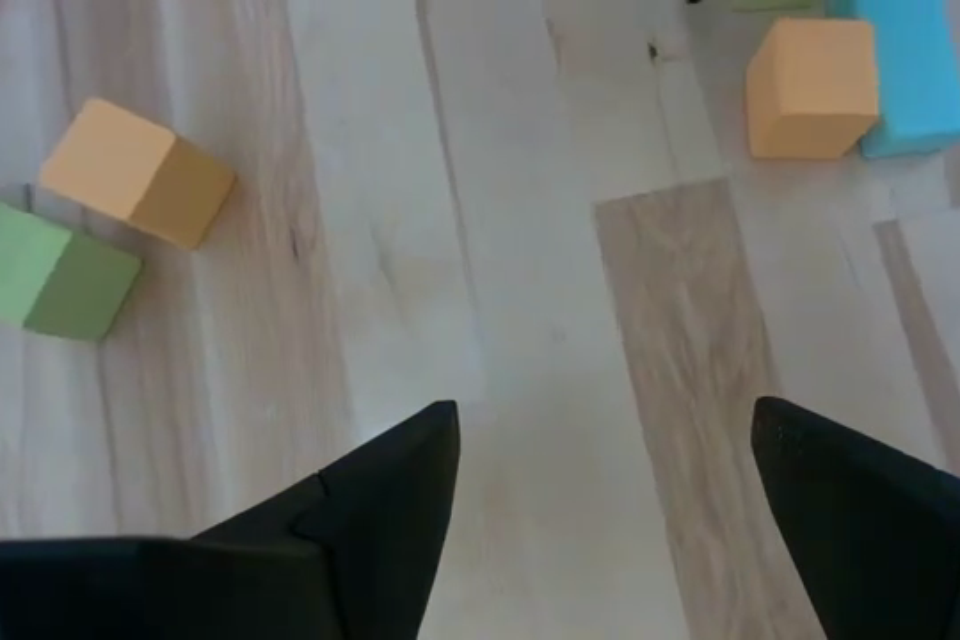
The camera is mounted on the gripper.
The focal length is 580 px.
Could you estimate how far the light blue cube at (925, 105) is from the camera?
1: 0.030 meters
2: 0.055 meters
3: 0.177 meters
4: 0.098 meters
3: 0.177 meters
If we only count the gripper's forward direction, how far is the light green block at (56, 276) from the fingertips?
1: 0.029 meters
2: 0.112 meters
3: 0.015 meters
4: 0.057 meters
4: 0.057 meters
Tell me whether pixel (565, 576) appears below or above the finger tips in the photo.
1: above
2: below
2: below
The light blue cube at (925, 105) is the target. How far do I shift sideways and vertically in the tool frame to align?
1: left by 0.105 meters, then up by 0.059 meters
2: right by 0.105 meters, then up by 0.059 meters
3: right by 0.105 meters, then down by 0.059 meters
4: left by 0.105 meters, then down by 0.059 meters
2: right by 0.105 meters, then up by 0.059 meters
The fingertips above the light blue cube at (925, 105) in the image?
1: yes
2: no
2: no
